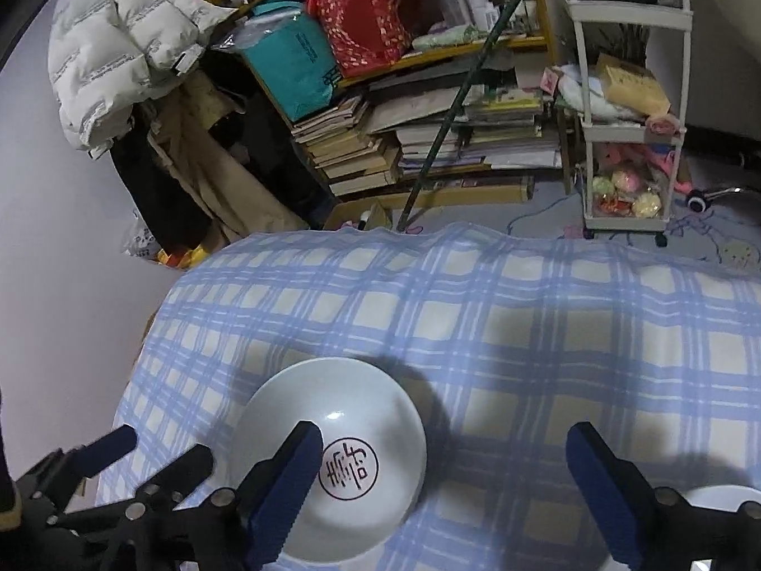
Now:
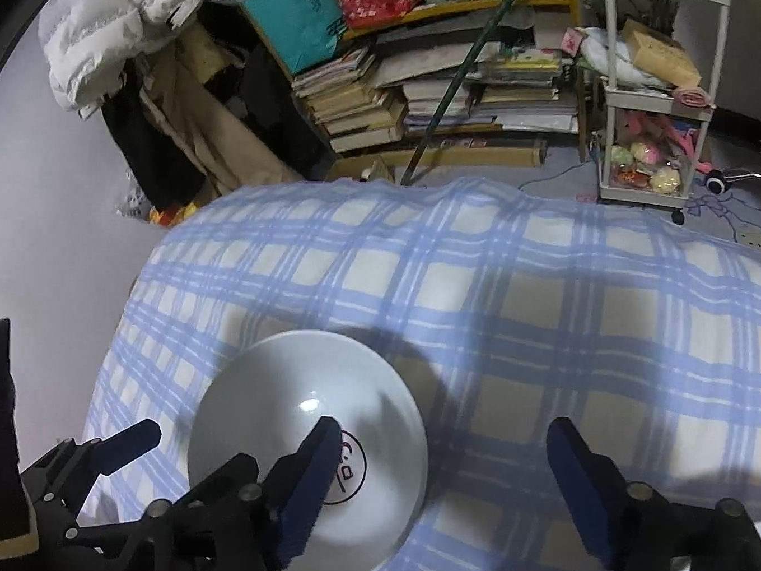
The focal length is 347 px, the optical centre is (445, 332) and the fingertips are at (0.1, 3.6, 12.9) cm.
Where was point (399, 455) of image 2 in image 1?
[404, 454]
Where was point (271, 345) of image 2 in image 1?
[294, 371]
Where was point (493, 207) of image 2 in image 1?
[476, 251]
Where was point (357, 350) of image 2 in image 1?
[371, 373]
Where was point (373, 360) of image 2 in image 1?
[385, 380]
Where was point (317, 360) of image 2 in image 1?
[337, 382]
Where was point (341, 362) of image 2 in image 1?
[357, 383]
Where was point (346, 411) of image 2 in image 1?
[362, 422]
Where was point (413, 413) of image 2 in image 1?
[416, 422]
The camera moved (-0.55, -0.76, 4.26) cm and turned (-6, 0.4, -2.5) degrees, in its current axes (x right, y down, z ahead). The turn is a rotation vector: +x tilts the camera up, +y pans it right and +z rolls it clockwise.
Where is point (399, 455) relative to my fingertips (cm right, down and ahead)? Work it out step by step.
In image 1: (404, 454)
Lens distortion: small
With the camera's turn undone = (404, 454) rotated by (6, -0.4, 2.5) degrees = (398, 413)
Parallax in y = 413 − 455 = -42 px
Pixels from centre = 413 − 332 = 81 px
Depth = (focal length × move down − pixels from centre × move ahead) / parallax = (347 × (-0.76) − 81 × 4.26) / (-42) = (-263.72 − 345.06) / (-42) = -608.78 / (-42) = 14.5 cm
Right of the camera ≈ -2.0 cm
Down from the camera ≈ 5.4 cm
From the fingertips = (right, down, depth) − fingertips = (-2.0, 5.4, 14.5) − (0.1, 3.6, 12.9) = (-2.1, 1.8, 1.6) cm
Between the fingers? no
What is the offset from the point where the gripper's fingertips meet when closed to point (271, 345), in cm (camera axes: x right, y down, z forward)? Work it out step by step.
In image 1: (294, 371)
Lens distortion: too large to triangulate
Depth ≈ 14.6 cm
Right of the camera ≈ -8.0 cm
Down from the camera ≈ 0.6 cm
From the fingertips = (right, down, depth) − fingertips = (-8.0, 0.6, 14.6) − (0.1, 3.6, 12.9) = (-8.1, -3.0, 1.7) cm
Between the fingers? no
